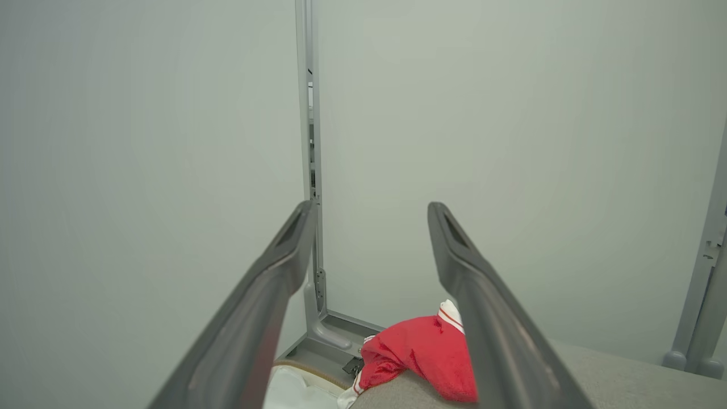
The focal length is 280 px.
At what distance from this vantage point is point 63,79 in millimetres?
335

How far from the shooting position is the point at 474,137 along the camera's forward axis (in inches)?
27.02

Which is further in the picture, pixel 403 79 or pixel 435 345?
pixel 403 79

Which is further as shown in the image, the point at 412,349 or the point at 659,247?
the point at 659,247

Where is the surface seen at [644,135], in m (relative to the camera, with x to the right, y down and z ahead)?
(0.579, -0.122, 0.538)

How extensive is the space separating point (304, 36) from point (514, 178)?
2.132 ft

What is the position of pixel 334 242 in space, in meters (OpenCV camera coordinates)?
(-0.096, 0.161, 0.938)

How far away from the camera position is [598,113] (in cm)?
56.7

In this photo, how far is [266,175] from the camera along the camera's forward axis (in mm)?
685

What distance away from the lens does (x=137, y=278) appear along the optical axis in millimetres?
466

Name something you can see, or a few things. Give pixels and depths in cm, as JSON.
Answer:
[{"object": "garment", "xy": [420, 355], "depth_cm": 37.1}]

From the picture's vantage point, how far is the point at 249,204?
25.69 inches

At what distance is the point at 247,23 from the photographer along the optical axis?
0.572 metres

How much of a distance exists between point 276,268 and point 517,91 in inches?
28.27

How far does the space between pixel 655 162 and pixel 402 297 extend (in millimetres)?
701

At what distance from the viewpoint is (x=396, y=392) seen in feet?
1.165

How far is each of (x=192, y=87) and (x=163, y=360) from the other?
0.535 m

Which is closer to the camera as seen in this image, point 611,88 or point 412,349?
point 412,349
